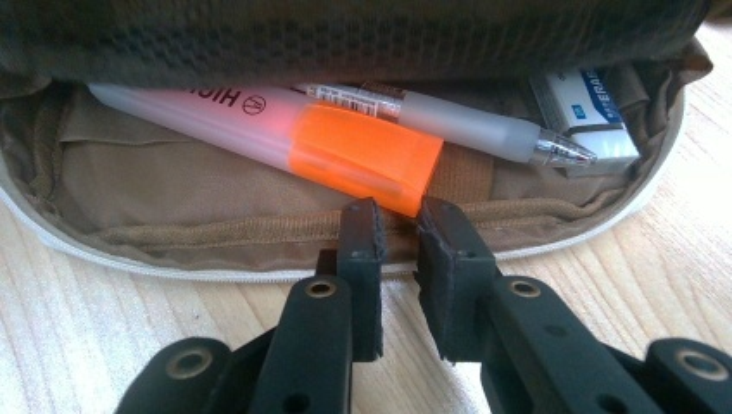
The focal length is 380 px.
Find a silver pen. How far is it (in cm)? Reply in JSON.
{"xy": [501, 135], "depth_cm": 9.7}
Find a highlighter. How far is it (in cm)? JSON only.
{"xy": [346, 150], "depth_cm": 9.7}
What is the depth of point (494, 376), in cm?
6.9
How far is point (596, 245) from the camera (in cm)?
11.9
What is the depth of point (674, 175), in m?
0.129
